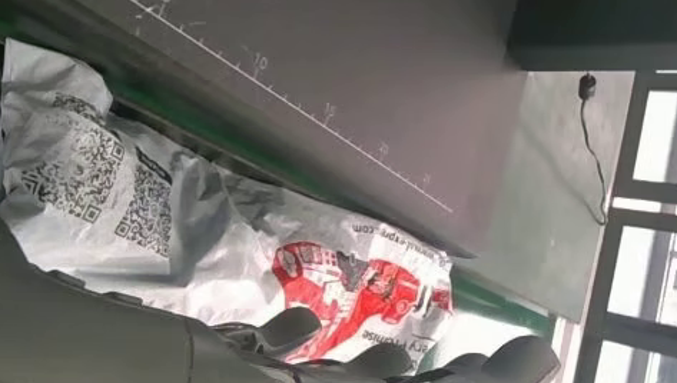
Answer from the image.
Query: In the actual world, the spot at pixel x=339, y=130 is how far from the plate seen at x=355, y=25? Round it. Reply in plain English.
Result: A string stretched from the spot at pixel x=339, y=130 to the plate seen at x=355, y=25 would measure 6 cm.
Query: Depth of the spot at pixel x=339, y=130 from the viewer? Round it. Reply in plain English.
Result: The spot at pixel x=339, y=130 has a depth from the camera of 33 cm.
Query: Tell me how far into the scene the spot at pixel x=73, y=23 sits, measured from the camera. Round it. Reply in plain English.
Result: The spot at pixel x=73, y=23 is at a depth of 23 cm.
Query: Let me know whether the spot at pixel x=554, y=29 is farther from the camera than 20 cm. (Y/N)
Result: Y.
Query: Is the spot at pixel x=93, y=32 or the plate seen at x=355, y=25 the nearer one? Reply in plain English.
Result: Of the spot at pixel x=93, y=32 and the plate seen at x=355, y=25, the lower depth value goes to the spot at pixel x=93, y=32.
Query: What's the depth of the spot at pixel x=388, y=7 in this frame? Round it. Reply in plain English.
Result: The spot at pixel x=388, y=7 sits 35 cm from the camera.
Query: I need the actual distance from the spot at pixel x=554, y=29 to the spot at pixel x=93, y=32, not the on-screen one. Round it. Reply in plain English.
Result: distance from the spot at pixel x=554, y=29 to the spot at pixel x=93, y=32 is roughly 33 cm
